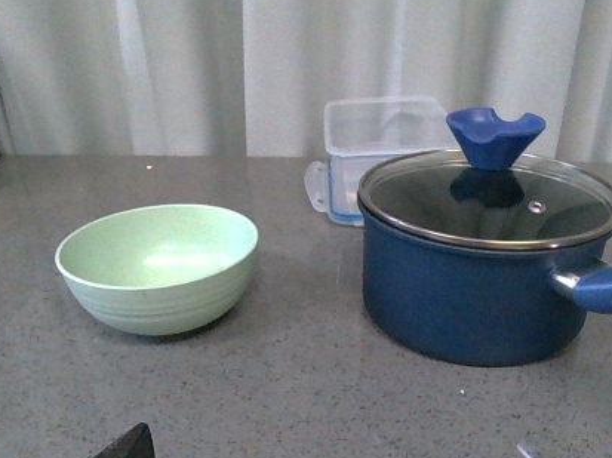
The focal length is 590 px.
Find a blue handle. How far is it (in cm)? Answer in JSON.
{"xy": [492, 141], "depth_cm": 34.8}
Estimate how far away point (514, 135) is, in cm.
34.3
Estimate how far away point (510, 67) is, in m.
0.691
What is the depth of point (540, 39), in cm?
66.7
